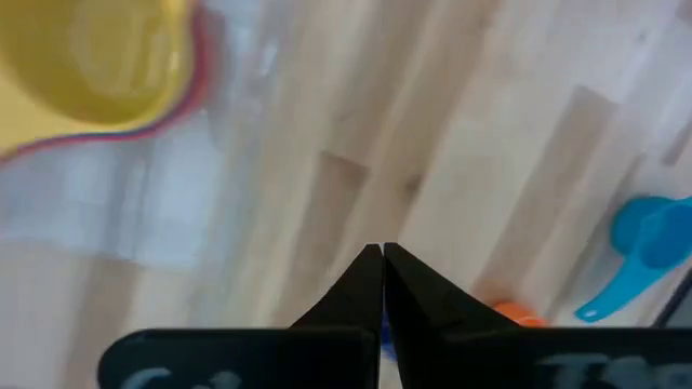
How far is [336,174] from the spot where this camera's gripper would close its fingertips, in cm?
15.2

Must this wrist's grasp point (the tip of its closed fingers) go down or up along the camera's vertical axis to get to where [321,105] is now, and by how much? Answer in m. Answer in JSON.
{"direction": "up", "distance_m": 0.082}

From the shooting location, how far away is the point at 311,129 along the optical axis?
0.793ft

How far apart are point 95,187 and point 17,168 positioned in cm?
4.2

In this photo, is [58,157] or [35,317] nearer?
[58,157]

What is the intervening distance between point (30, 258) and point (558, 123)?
395mm

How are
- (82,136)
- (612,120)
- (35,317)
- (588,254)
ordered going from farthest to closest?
1. (588,254)
2. (612,120)
3. (35,317)
4. (82,136)

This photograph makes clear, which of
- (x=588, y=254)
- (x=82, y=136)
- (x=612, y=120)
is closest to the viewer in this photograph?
(x=82, y=136)

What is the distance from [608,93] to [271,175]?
0.899 feet

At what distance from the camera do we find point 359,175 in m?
0.259

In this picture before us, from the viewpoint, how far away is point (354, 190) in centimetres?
26.2

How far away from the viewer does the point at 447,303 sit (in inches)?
2.64

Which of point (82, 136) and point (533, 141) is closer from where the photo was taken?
point (82, 136)

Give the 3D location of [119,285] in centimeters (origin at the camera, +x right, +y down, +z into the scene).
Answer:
(-16.4, 6.3, 24.8)

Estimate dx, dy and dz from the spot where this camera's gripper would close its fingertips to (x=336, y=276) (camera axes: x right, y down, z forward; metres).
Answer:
(-0.020, 0.043, 0.172)

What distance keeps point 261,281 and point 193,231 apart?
63mm

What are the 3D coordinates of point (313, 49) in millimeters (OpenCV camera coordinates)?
(-23, -97, 226)

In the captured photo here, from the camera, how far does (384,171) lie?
0.262m

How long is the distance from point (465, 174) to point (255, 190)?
161mm

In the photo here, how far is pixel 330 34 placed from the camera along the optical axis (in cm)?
22.5

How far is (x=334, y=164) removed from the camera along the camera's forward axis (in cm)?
25.3

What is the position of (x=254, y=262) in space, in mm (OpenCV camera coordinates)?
(-71, 48, 264)

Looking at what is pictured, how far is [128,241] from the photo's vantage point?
0.240 meters

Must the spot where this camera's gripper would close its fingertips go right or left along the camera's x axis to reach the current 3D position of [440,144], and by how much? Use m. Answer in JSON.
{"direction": "right", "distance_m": 0.059}

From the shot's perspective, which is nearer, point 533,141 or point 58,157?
point 58,157

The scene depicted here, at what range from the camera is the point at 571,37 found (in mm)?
258

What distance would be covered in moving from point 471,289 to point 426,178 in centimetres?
11.7
